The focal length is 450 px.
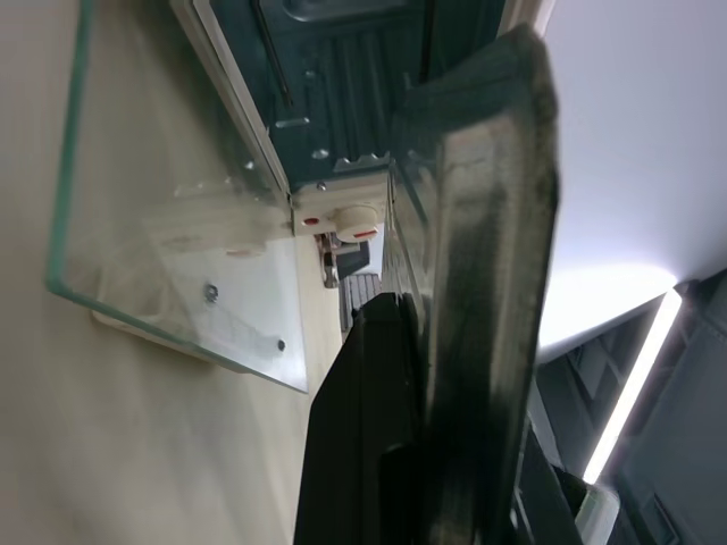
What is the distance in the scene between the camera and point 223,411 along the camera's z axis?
7.98 inches

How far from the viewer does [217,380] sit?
0.657 ft

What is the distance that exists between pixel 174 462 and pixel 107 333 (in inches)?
2.30

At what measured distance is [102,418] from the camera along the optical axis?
0.13 m

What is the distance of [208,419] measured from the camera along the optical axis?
188 millimetres

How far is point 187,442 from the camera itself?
0.560 feet

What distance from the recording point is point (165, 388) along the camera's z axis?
159 millimetres

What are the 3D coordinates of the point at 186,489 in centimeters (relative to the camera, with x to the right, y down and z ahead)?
(-6.7, 8.1, 16.7)

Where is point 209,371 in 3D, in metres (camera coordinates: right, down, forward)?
(-0.067, 0.042, 0.193)

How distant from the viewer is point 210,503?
0.18 metres

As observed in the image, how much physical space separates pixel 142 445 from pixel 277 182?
9.46 inches

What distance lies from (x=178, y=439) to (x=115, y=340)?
0.05 m

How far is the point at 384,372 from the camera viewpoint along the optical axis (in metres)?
0.07

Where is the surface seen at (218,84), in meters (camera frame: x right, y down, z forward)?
(-0.075, -0.099, 0.231)

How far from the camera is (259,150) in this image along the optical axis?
30.4 cm
